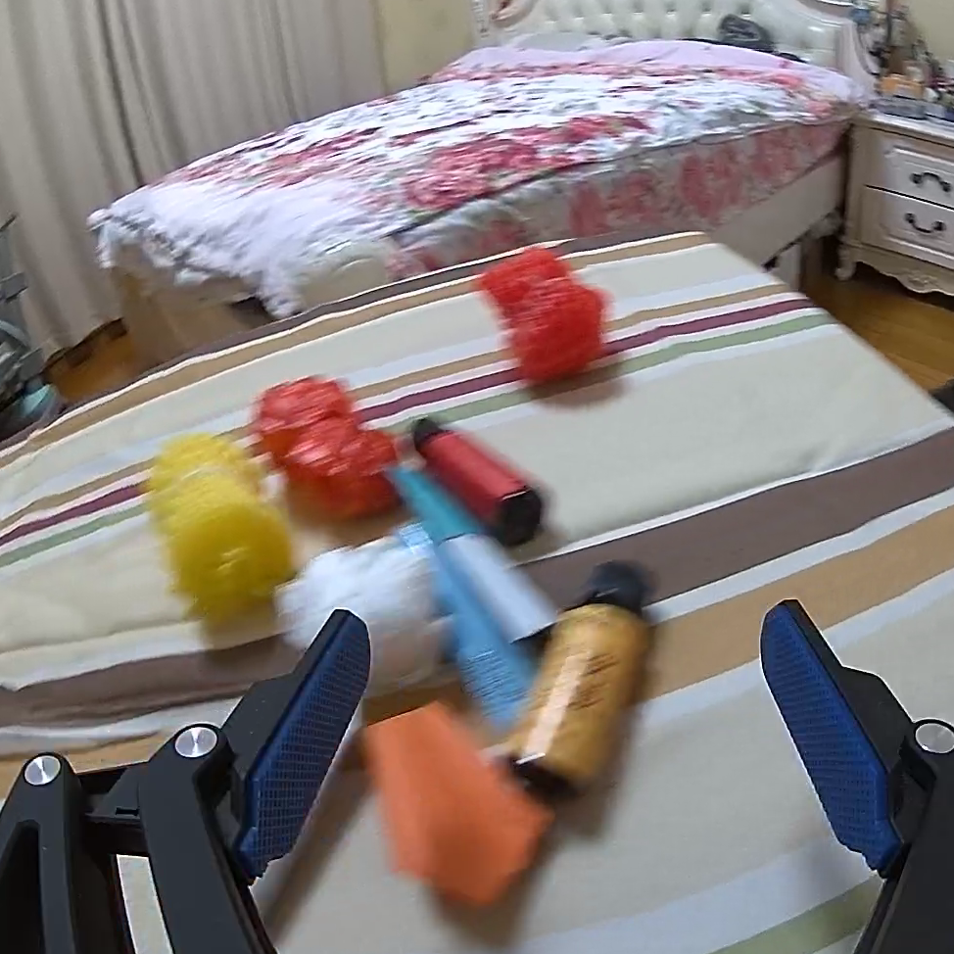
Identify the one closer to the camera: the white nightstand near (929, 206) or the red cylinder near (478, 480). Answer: Checking the white nightstand near (929, 206) against the red cylinder near (478, 480), the one with less depth is the red cylinder.
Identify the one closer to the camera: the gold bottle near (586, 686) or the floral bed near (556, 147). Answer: Checking the gold bottle near (586, 686) against the floral bed near (556, 147), the one with less depth is the gold bottle.
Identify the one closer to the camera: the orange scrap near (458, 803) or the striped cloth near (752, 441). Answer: Checking the orange scrap near (458, 803) against the striped cloth near (752, 441), the one with less depth is the orange scrap.
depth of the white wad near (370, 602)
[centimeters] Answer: The white wad near (370, 602) sits 15.8 centimeters from the camera.
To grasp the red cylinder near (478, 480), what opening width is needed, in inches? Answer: To fit around the red cylinder near (478, 480), the fingers should spread 0.9 inches.
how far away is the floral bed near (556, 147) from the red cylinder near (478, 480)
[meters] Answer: Measured point to point, the red cylinder near (478, 480) and the floral bed near (556, 147) are 0.690 meters apart.
